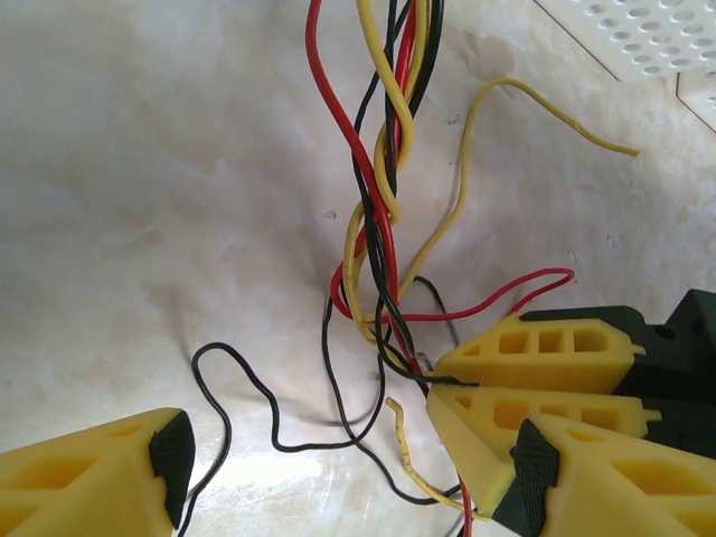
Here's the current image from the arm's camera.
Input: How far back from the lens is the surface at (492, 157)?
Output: 226mm.
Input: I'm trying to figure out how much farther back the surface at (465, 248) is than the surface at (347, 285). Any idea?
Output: 65mm.
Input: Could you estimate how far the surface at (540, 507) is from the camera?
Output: 84mm.
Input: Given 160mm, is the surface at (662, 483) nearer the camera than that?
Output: Yes.
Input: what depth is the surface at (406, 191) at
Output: 192mm.
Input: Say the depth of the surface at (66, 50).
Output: 119mm.
